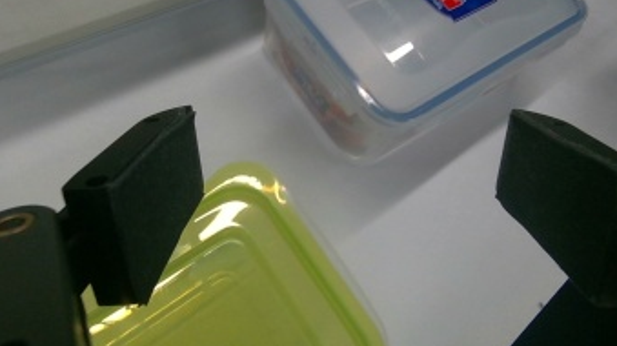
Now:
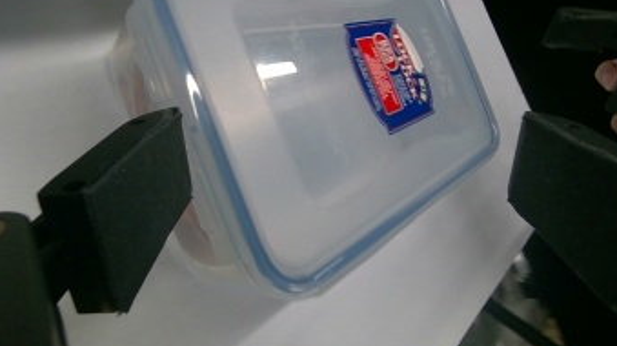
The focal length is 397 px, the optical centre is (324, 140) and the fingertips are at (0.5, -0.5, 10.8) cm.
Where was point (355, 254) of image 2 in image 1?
[451, 95]
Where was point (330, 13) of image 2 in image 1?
out of view
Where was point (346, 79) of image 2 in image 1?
out of view
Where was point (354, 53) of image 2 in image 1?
out of view
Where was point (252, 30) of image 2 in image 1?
out of view
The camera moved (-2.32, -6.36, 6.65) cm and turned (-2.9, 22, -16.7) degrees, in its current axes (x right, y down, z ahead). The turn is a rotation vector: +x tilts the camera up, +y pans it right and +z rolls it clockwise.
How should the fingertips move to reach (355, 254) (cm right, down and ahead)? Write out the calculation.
In image 1: (451, 95)
Lens distortion: small
Without the rotation = (451, 95) rotated by (2.9, -22, 16.7) degrees = (307, 92)
Parallax in y = 92 - 254 = -162 px
Pixels from centre = 92 - 140 = -48 px
Depth = (focal length × move down - pixels from centre × move ahead) / parallax = (397 × (-6.36) - (-48) × 6.65) / (-162) = (-2524.92 - (-319.2)) / (-162) = -2205.72 / (-162) = 13.6 cm
Right of the camera = (x - centre x) × depth / focal length = (355 - 324) × 13.6 / 397 = 1.1 cm
Down from the camera = (y - centre y) × depth / focal length = (254 - 140) × 13.6 / 397 = 3.9 cm
Offset = (right, down, depth) - fingertips = (1.1, 3.9, 13.6) - (0.5, -0.5, 10.8) = (0.6, 4.4, 2.8) cm
Between the fingers? no
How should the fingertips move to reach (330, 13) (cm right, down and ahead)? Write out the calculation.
In image 1: out of view, so can't triangulate
Depth by eye ≈ 16.5 cm
Right of the camera = (x - centre x) × depth / focal length = (330 - 324) × 16.5 / 397 = 0.2 cm
Down from the camera = (y - centre y) × depth / focal length = (13 - 140) × 16.5 / 397 = -5.3 cm
Offset = (right, down, depth) - fingertips = (0.2, -5.3, 16.5) - (0.5, -0.5, 10.8) = (-0.3, -4.8, 5.7) cm
Between the fingers? no
